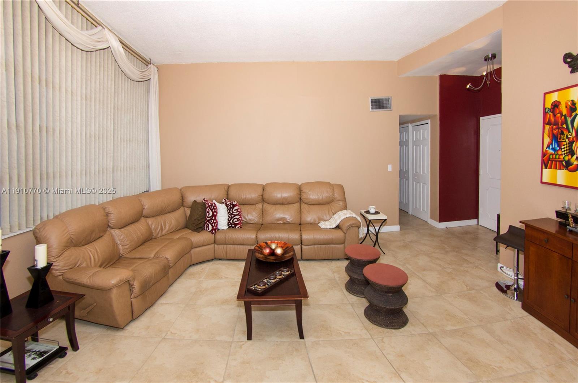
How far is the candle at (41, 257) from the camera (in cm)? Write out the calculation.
Edge pixels: (40, 243), (40, 268)
Real span ≈ 16.9 cm
Span in pixels = 268 − 243 = 25 px
Focal length ≈ 240 px
Distance = focal length × real span / span in pixels = 240 × 16.9 / 25 = 162.2 cm
